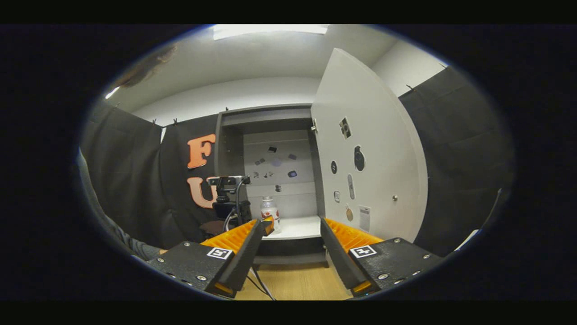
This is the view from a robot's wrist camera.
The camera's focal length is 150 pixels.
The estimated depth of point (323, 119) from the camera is 42.1 centimeters.
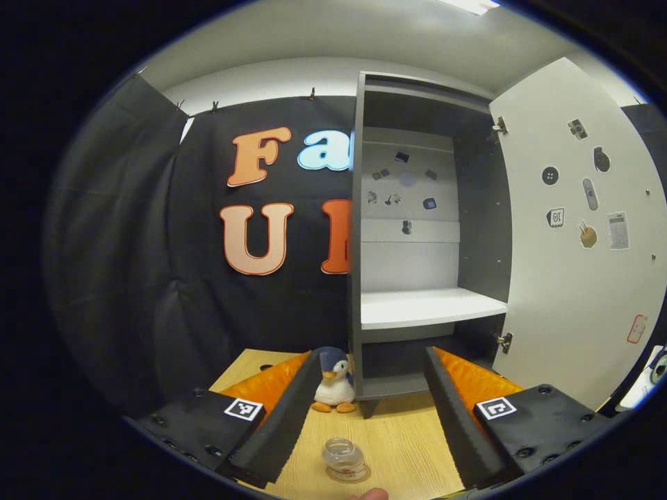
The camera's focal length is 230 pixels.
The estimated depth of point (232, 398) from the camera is 7.5 centimeters.
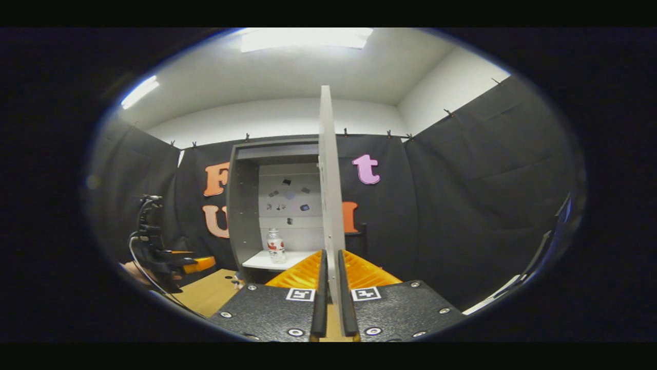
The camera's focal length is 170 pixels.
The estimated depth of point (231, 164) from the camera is 59.2 centimeters.
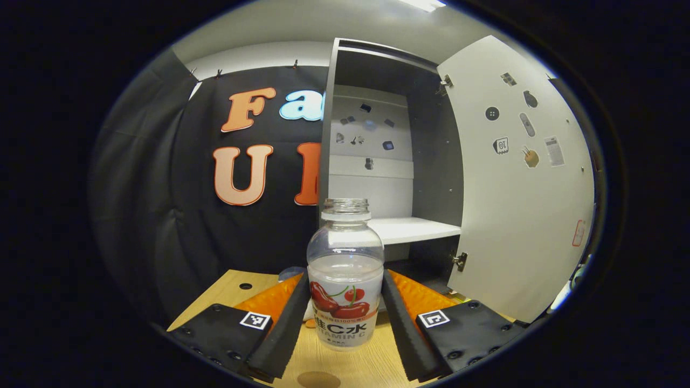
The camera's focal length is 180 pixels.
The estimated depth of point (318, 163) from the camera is 75.1 centimeters.
